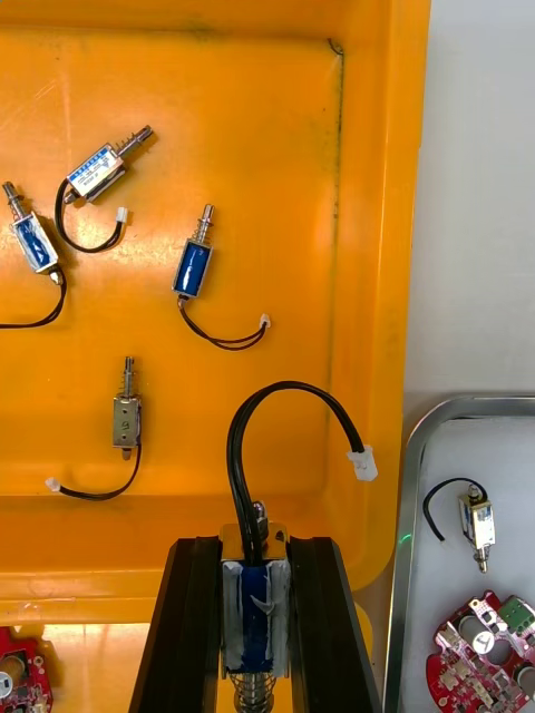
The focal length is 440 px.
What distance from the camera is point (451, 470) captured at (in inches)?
10.98

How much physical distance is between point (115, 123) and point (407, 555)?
0.984ft

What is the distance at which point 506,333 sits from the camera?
0.894ft

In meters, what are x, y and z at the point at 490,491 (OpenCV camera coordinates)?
(0.153, 0.095, 0.283)

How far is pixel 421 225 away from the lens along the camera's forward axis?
0.260m

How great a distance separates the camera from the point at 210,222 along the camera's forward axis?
24.2 cm

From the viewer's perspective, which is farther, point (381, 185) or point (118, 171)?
point (118, 171)

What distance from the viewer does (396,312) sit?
19.9 cm

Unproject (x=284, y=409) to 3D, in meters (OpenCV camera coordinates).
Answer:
(0.017, 0.039, 0.269)

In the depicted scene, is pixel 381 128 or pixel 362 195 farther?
pixel 362 195

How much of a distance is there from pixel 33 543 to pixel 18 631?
0.102m

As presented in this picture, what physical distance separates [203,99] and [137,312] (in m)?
0.125

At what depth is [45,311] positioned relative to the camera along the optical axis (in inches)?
9.96

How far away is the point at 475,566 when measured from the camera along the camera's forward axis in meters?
0.289

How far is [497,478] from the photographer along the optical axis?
0.925 feet

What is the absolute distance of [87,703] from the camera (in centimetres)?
29.0

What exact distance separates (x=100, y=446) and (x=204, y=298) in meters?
0.111

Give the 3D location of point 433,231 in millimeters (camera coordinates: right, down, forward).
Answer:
(105, -69, 261)

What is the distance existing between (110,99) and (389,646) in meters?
0.364

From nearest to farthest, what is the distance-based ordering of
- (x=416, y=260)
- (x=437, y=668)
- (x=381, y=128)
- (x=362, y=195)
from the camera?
(x=381, y=128)
(x=362, y=195)
(x=416, y=260)
(x=437, y=668)

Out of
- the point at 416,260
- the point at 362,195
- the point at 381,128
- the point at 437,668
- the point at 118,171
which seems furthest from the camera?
the point at 437,668

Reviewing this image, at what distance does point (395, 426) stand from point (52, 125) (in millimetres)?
241
